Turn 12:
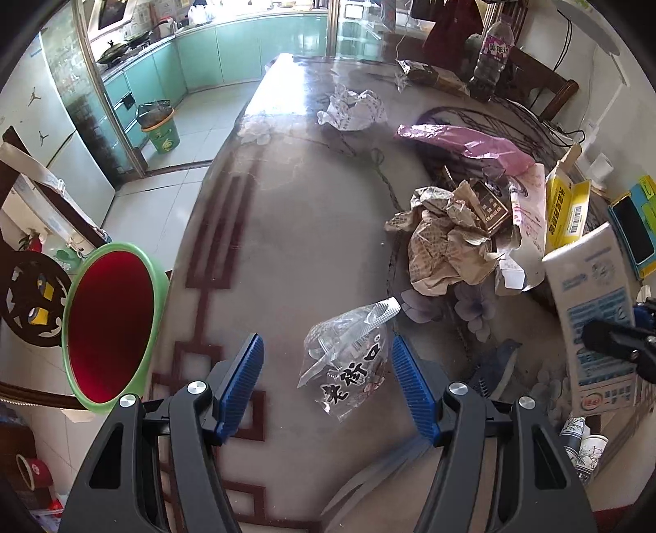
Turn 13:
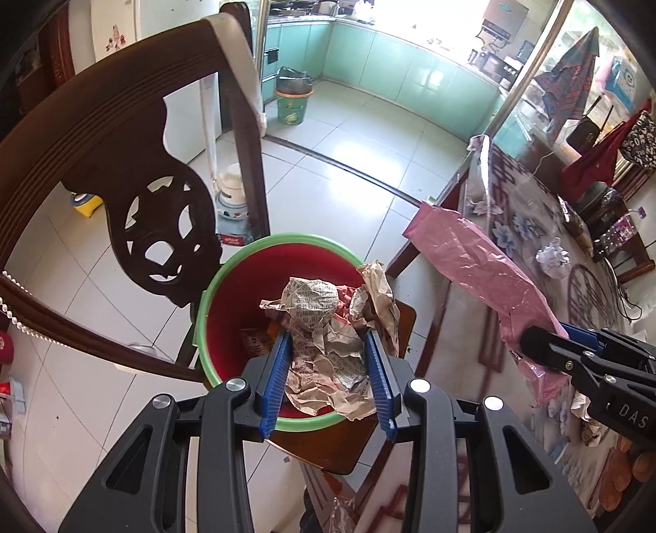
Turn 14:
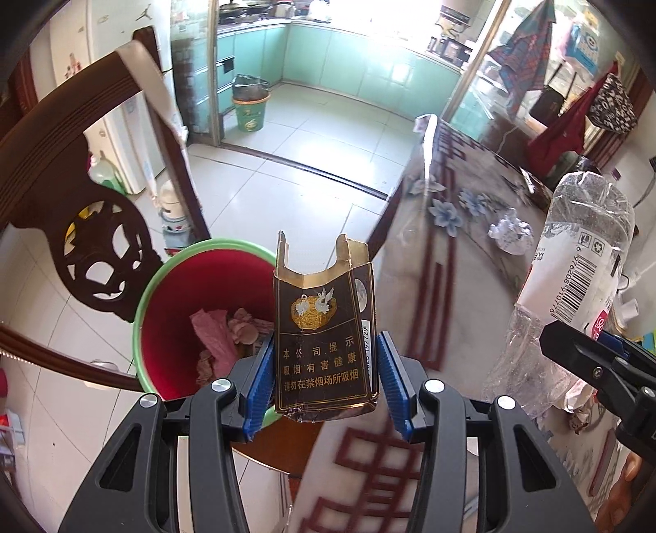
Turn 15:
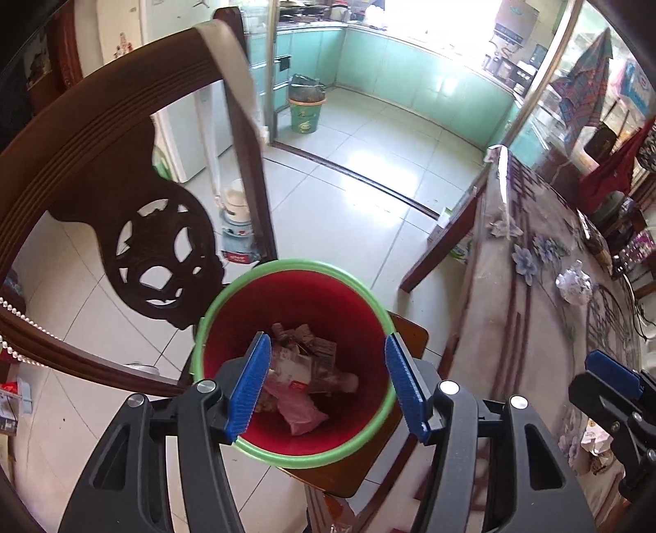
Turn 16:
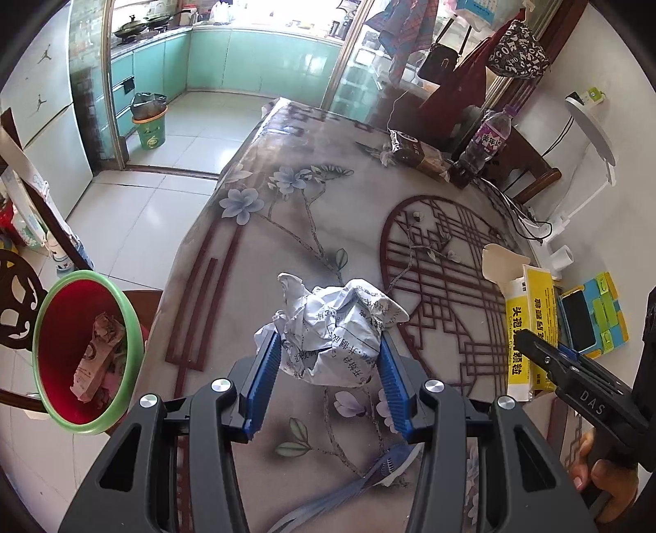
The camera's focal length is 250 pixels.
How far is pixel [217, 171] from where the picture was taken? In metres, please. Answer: 1.331 meters
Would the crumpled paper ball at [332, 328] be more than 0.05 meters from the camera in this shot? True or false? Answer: True
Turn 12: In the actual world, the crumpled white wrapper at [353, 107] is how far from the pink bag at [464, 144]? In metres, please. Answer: 0.129 meters
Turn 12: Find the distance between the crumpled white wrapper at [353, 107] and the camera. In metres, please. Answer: 0.239 meters
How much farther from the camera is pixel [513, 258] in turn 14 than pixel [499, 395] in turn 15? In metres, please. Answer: 0.127 meters
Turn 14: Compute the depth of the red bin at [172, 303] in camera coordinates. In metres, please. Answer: 0.324 meters
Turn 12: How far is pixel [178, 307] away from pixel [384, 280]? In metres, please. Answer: 0.164 meters
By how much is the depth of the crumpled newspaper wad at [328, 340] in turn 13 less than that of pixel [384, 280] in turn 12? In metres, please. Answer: 0.080 meters
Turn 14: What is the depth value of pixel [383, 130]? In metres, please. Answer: 1.859 meters
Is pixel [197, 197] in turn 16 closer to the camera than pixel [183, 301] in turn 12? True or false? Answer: False
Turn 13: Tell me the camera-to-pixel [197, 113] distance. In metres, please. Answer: 1.064 meters
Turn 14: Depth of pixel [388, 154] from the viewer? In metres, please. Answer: 1.668 meters
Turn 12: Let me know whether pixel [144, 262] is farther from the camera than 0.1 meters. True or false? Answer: True
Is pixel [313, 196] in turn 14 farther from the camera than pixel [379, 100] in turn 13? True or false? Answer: False
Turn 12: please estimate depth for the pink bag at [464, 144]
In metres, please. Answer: 0.214 meters
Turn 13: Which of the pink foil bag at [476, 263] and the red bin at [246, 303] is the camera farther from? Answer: The red bin
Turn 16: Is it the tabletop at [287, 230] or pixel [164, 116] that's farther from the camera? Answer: Pixel [164, 116]
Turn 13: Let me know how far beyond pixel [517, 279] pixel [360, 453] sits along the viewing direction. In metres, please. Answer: 0.315 meters
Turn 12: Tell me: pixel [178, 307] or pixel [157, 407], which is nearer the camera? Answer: Pixel [157, 407]
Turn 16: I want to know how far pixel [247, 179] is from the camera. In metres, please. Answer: 0.334 meters
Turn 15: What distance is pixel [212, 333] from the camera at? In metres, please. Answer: 0.284 meters
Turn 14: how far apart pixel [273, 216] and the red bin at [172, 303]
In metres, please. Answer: 0.938 meters
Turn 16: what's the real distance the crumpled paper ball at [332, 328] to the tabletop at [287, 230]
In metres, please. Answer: 0.220 meters
